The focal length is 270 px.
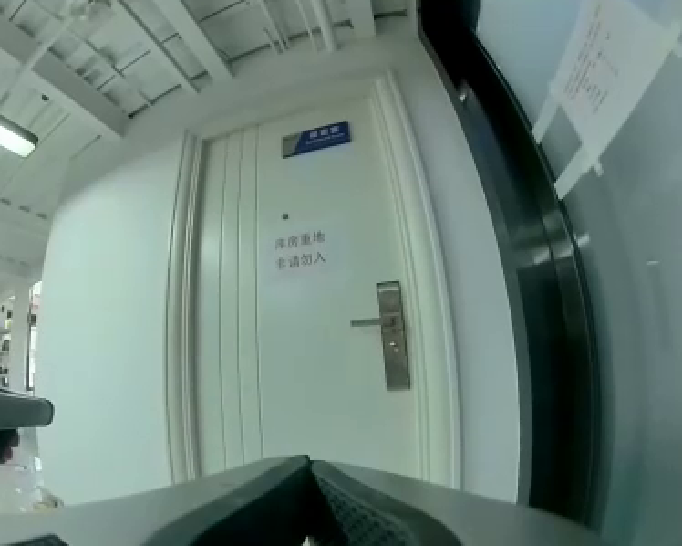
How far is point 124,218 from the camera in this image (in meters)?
1.217

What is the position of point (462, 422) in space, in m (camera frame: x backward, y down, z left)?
(-0.685, 0.417, -0.359)

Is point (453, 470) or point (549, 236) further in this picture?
point (549, 236)

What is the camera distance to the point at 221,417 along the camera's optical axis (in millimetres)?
834

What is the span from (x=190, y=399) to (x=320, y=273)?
2.207 feet

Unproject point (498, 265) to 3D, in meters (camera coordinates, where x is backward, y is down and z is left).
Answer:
(-0.825, -0.036, -0.500)

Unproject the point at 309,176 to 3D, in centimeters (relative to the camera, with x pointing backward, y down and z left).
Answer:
(-110.0, -39.1, 12.4)

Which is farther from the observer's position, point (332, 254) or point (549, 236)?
point (332, 254)

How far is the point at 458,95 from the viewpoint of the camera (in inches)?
39.23

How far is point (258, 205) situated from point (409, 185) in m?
0.591

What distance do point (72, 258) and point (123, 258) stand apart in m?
0.561

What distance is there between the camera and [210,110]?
1.352 meters

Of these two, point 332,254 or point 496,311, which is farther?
point 332,254

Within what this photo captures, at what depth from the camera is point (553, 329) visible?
2.170 feet

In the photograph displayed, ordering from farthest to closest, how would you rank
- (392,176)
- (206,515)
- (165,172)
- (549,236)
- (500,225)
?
(165,172)
(392,176)
(500,225)
(549,236)
(206,515)

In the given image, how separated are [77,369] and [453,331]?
1705 millimetres

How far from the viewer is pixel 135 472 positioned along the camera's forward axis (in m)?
0.766

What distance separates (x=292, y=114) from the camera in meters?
1.243

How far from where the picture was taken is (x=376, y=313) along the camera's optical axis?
2.858ft

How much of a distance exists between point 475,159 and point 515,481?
3.523 ft

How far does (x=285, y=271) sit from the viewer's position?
0.980m

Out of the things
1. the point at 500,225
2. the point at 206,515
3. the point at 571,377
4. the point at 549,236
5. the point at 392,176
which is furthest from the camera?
the point at 392,176

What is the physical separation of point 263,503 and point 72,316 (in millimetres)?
1772
